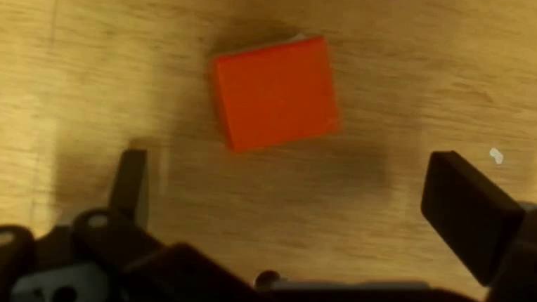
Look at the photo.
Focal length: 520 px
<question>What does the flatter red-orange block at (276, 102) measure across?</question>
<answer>3.3 centimetres</answer>
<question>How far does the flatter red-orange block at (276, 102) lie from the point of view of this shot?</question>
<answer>14.5 centimetres</answer>
